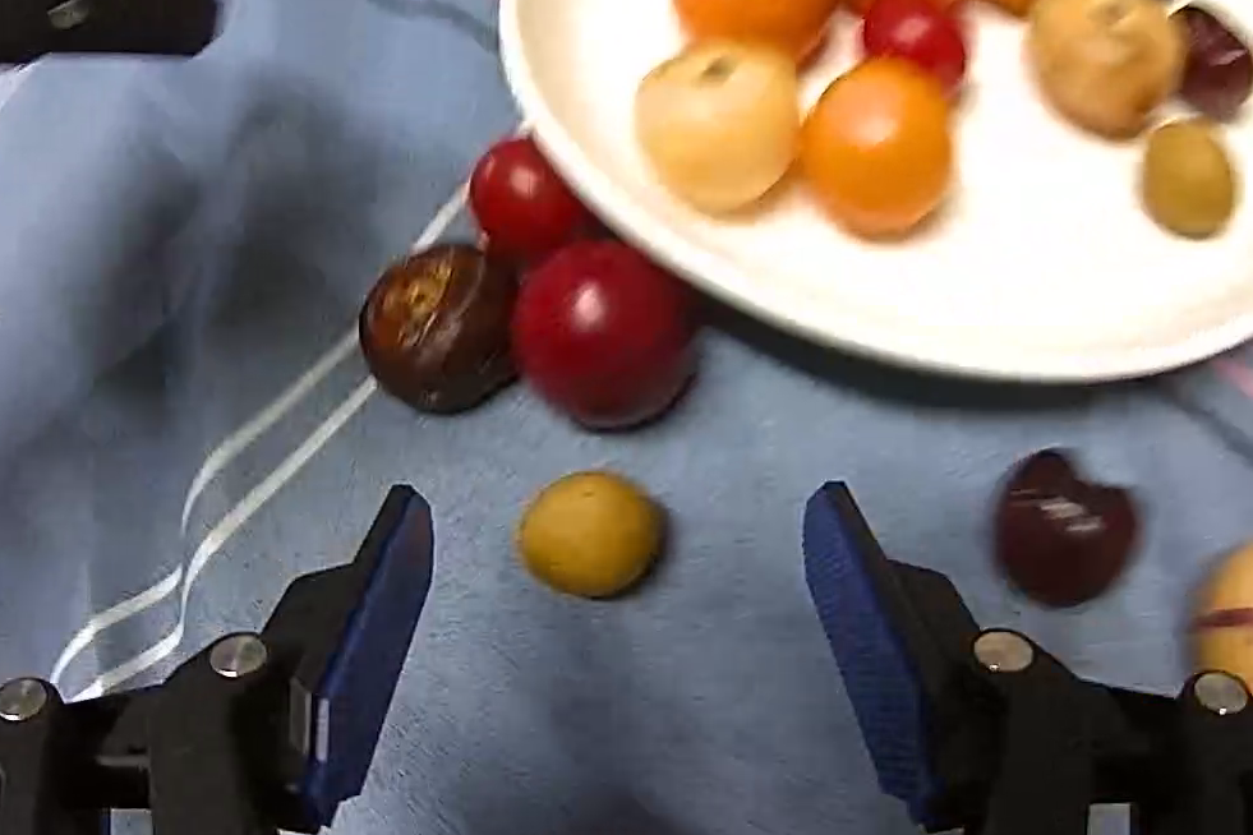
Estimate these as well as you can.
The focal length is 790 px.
Is the small round speckled fruit at <593, 536> the wrong answer to 'which is more to the right in this image, the small round speckled fruit at <593, 536> or the dark purple round fruit at <1217, 81>?'
yes
If the robot turned its wrist camera as little as possible so that the dark purple round fruit at <1217, 81> ended up dead centre, would it turn right or left?
right
If the image were displayed upside down on a monitor, which of the small round speckled fruit at <593, 536> or the dark purple round fruit at <1217, 81> would a viewer see further down the screen?
the dark purple round fruit
